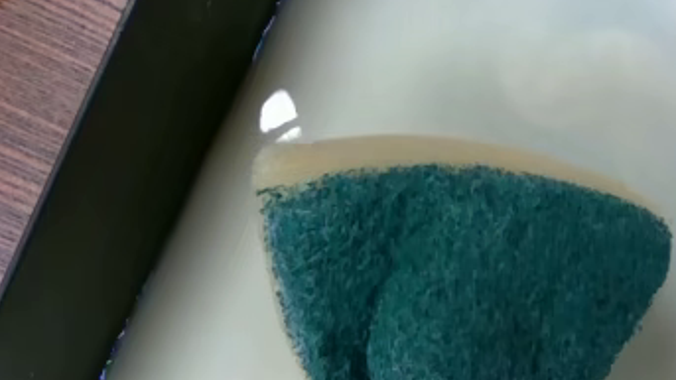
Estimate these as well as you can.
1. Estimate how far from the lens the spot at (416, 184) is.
9.1 cm
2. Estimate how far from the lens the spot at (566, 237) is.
9.1 cm
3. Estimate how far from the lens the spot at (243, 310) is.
14.9 cm
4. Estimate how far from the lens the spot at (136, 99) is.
12.0 cm
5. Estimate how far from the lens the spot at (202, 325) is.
15.1 cm
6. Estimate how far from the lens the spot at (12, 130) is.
16.0 cm
